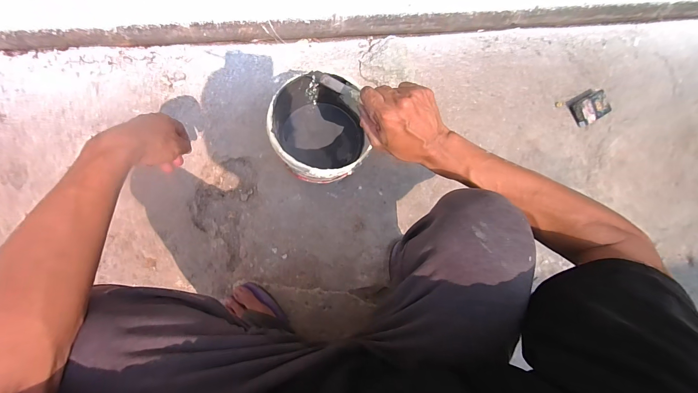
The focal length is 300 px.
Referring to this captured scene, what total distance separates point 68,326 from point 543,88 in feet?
2.980

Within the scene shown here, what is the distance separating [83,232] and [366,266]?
494mm

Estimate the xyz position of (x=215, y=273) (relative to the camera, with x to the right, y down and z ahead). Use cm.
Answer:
(-27.4, 15.8, 61.5)

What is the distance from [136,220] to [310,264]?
0.360 metres

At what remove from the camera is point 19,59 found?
57.7 cm

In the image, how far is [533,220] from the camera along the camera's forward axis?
0.347m

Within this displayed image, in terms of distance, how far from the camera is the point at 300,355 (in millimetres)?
379

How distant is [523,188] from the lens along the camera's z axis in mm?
343

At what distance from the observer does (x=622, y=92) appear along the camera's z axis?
0.732 m

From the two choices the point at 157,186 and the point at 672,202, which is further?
the point at 672,202

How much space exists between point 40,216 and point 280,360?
27.8cm

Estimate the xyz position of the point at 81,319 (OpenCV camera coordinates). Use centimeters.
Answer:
(-21.3, 9.8, 23.8)

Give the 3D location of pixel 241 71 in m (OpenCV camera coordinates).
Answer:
(-0.232, -0.270, 0.648)

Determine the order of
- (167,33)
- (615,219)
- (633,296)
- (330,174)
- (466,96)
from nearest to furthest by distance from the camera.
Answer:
(633,296) → (615,219) → (330,174) → (167,33) → (466,96)

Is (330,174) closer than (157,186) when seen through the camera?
Yes

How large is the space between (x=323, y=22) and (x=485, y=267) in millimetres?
568

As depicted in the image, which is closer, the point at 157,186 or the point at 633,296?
the point at 633,296

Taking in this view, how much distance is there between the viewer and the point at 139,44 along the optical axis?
591 millimetres

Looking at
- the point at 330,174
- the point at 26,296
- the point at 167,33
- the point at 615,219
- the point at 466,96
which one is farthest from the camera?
the point at 466,96

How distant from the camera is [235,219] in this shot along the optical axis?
64.7cm

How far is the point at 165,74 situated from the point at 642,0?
106.4cm

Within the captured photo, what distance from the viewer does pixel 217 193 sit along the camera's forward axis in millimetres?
641

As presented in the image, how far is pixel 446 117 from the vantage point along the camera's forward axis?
2.243 ft
